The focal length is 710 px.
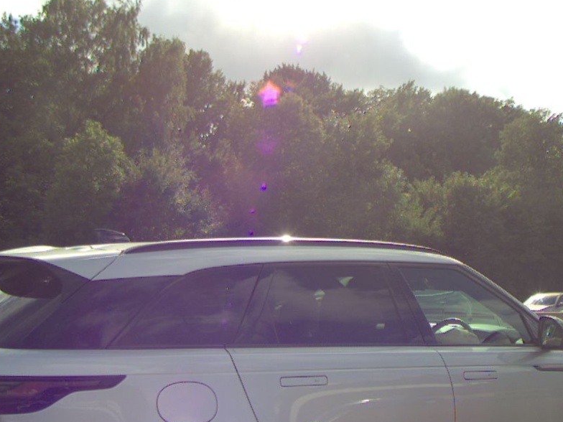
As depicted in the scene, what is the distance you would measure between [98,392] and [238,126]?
41035 mm

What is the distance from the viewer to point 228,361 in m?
2.63

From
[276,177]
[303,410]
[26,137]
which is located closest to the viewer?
[303,410]

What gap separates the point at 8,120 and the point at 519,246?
3690 cm

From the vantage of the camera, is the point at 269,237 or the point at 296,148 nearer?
the point at 269,237

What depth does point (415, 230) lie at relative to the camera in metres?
46.6

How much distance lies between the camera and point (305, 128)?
1711 inches

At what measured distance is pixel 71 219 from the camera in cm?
3375

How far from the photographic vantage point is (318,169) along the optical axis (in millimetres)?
42604

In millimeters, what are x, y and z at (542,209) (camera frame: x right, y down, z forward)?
(18647, 25, 52401)

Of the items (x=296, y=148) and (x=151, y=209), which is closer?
(x=151, y=209)

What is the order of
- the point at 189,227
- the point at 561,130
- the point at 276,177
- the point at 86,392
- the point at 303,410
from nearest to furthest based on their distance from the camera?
the point at 86,392 → the point at 303,410 → the point at 189,227 → the point at 276,177 → the point at 561,130

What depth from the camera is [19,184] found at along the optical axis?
4440 centimetres

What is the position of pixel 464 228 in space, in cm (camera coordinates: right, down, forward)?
(1254, 125, 4975)

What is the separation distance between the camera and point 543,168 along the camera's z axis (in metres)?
57.1

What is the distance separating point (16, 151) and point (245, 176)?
17235 millimetres

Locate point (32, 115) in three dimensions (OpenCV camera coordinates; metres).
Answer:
(-18.03, -6.63, 50.81)

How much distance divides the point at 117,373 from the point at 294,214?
40905 millimetres

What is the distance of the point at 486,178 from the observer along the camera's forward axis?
53978 mm

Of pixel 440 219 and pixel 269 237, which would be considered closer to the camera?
pixel 269 237

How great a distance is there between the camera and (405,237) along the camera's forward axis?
46290 mm

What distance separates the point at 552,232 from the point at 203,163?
96.7 feet

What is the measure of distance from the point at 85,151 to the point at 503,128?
37432 mm
